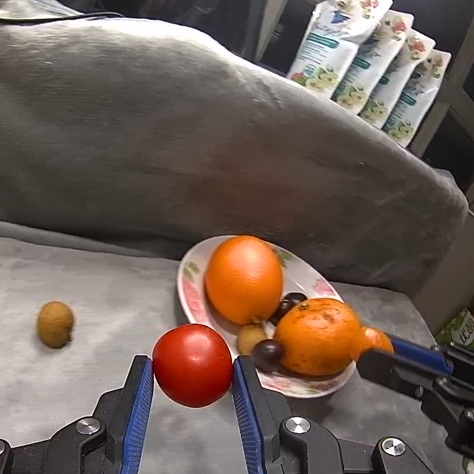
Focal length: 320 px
Moving at the same steady speed straight from the camera, which could the gripper reach first, the red cherry tomato at pixel x=192, y=358 or the brown round fruit at pixel x=55, y=320?
Answer: the red cherry tomato
Which way should the gripper drift, left or right, to steer clear of the brown round fruit at pixel x=55, y=320?
Answer: right
To place a cup beside the red cherry tomato at pixel x=192, y=358 on the side away from the brown round fruit at pixel x=55, y=320, should it go right or left of the red cherry tomato at pixel x=192, y=358 in the image?
Answer: right
